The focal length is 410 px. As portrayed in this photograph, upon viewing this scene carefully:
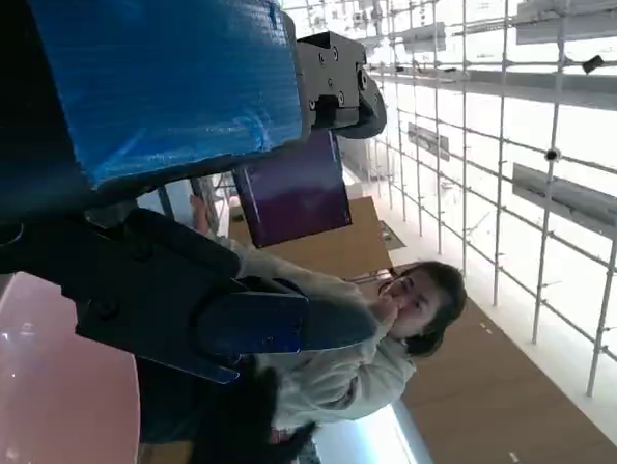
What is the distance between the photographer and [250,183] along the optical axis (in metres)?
1.301

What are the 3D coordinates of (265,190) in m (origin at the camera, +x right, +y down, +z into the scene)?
(-0.137, -0.134, 1.320)

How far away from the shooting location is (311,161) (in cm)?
129.6

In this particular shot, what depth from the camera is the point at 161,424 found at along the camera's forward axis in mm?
898

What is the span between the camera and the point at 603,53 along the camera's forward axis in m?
2.366

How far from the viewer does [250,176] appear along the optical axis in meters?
1.292

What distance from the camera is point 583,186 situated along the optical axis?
2.678 meters

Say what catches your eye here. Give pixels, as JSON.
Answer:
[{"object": "seated person", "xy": [396, 321]}]

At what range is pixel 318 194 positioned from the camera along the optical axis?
1353 millimetres

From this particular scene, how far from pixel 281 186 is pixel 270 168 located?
70 millimetres

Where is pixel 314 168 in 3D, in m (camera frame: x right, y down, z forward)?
(0.020, -0.203, 1.310)

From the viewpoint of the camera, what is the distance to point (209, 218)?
1.237m
